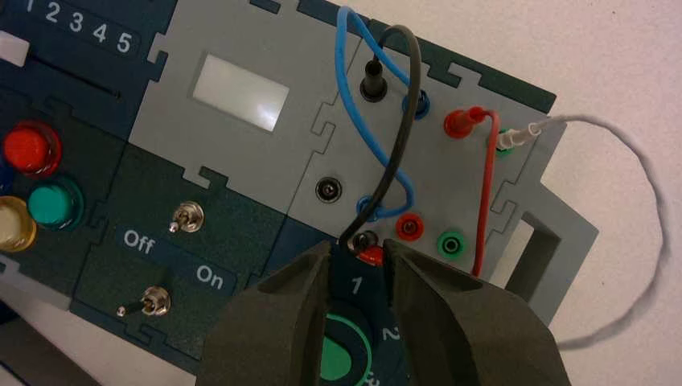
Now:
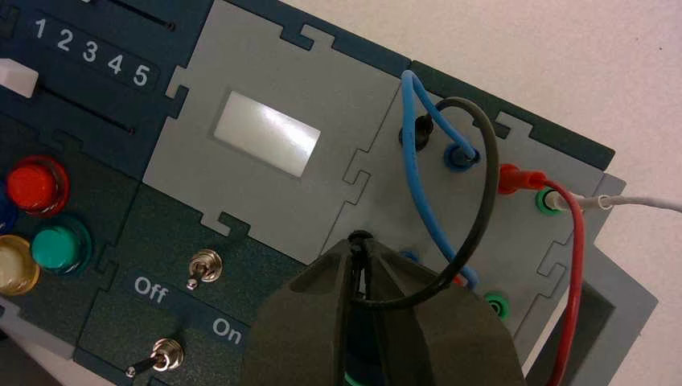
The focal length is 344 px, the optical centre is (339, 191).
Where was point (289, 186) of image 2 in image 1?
[263, 140]
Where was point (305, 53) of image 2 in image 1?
[273, 16]
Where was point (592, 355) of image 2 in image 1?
[542, 284]
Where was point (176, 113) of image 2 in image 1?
[157, 76]
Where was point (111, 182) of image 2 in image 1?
[100, 143]
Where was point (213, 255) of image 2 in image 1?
[195, 206]
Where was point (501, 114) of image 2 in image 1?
[452, 65]
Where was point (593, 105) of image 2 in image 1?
[553, 68]
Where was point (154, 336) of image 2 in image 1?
[143, 284]
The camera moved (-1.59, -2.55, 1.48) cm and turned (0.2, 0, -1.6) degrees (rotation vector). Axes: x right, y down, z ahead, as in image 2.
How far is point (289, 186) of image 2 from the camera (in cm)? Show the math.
In image 1: (263, 140)
Lens distortion: small
Without the rotation = (263, 140) rotated by (-0.2, 0, 1.6) degrees = (264, 139)
Shift in y = 139 - 186 = -47 px
Pixels from centre = 139 - 191 = -52 px
Depth = (focal length * move down - pixels from centre * move ahead) / shift = (344 * (-2.55) - (-52) * 1.48) / (-47) = (-877.2 - (-76.96)) / (-47) = -800.24 / (-47) = 17.0 cm
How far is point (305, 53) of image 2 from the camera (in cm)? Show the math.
In image 1: (273, 16)
Lens distortion: small
Without the rotation = (273, 16) rotated by (-0.2, 0, 1.6) degrees = (278, 16)
Shift in y = 16 - 53 = -37 px
Pixels from centre = 16 - 191 = -175 px
Depth = (focal length * move down - pixels from centre * move ahead) / shift = (344 * (-2.55) - (-175) * 1.48) / (-37) = (-877.2 - (-259)) / (-37) = -618.2 / (-37) = 16.7 cm
